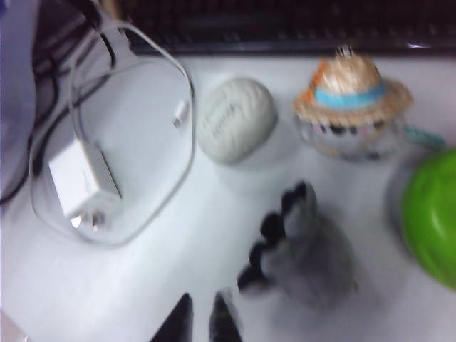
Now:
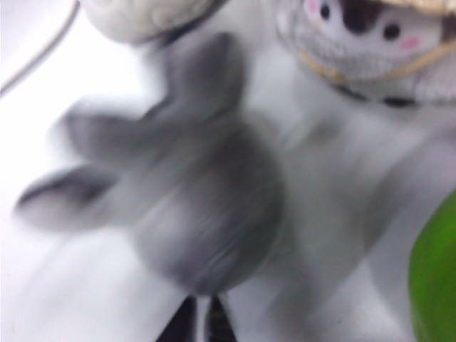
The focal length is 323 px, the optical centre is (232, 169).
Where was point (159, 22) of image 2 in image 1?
[245, 150]
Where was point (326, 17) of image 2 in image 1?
[324, 131]
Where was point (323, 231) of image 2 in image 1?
[360, 232]
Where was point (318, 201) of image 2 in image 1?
[351, 217]
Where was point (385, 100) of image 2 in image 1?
[366, 156]
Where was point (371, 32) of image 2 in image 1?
[345, 134]
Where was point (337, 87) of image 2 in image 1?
[342, 157]
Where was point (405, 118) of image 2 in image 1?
[382, 163]
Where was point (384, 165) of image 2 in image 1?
[380, 189]
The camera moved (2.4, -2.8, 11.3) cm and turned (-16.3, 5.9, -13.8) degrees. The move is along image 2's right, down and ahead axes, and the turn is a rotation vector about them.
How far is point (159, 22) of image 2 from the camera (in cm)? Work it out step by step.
Match in image 1: (245, 150)
Lens distortion: small
Corrected for the turn = (245, 150) rotated by (16.3, -5.9, 13.8) degrees = (228, 54)
Parallax in x = 228 - 159 = 69 px
Pixels from centre = 228 - 232 = -4 px
Depth = (focal length · move right - pixels from centre · move ahead) / parallax = (323 · 2.4 - (-4) · 11.3) / 69 = (775.2 - (-45.2)) / 69 = 820.4 / 69 = 11.9 cm
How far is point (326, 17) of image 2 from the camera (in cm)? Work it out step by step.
Match in image 1: (324, 131)
Lens distortion: small
Corrected for the turn = (324, 131) rotated by (16.3, -5.9, 13.8) degrees = (312, 56)
Parallax in y = 56 - 17 = 39 px
Pixels from centre = 56 - 169 = -113 px
Depth = (focal length · move down - pixels from centre · move ahead) / parallax = (323 · (-2.8) - (-113) · 11.3) / 39 = (-904.4 - (-1276.9)) / 39 = 372.5 / 39 = 9.6 cm
